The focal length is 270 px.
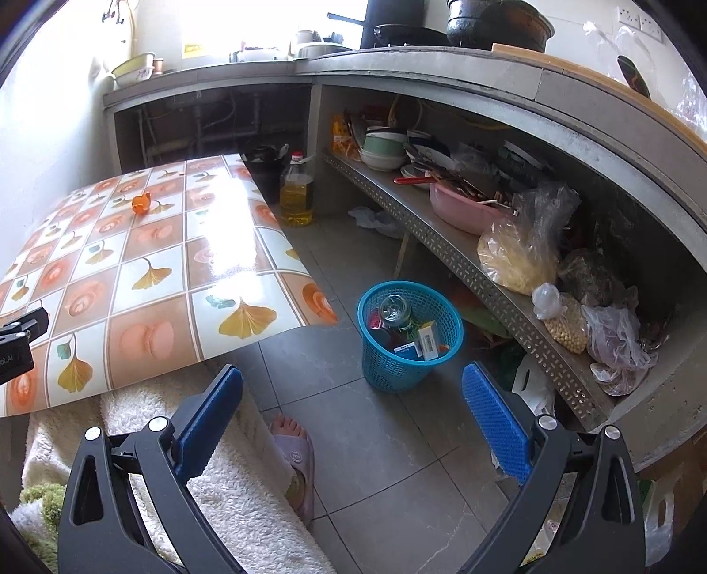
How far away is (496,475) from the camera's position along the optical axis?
541mm

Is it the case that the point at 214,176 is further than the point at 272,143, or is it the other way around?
the point at 272,143

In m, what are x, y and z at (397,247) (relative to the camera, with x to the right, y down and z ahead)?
(0.208, -0.202, 1.218)

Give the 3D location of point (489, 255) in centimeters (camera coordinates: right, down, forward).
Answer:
(29.2, -7.7, 52.1)

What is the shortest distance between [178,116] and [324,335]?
154.9 centimetres

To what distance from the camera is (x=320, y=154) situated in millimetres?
1113

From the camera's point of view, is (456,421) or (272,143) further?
(272,143)

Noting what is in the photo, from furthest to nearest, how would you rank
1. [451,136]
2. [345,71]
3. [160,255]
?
[451,136] → [345,71] → [160,255]

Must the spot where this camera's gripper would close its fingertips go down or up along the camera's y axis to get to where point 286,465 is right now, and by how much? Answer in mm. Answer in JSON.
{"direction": "down", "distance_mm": 279}

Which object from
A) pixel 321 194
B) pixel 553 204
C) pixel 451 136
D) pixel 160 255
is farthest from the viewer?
pixel 321 194

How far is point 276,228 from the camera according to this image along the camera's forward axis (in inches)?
14.24

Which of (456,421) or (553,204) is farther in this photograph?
(456,421)

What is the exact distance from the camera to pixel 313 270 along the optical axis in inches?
41.32

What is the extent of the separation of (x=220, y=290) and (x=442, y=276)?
2.795 feet

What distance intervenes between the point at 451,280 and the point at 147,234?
36.52 inches

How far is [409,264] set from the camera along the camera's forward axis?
856mm

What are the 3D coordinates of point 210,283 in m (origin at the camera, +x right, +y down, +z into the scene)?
(-0.145, -0.009, 0.253)

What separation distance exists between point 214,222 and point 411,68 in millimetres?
520

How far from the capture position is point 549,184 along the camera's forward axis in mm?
477

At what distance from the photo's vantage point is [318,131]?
1031 mm

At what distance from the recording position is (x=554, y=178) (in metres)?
0.640

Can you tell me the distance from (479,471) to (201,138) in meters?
2.020

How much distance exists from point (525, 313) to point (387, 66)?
2.105ft

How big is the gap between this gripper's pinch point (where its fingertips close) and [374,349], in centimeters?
43.9

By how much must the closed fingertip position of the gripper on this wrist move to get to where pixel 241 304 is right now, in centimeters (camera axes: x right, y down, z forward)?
(-10.3, -2.5, 11.0)

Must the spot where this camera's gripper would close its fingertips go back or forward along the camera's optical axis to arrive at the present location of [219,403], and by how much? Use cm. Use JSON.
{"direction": "back", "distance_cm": 4.4}

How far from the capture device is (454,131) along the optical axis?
1005mm
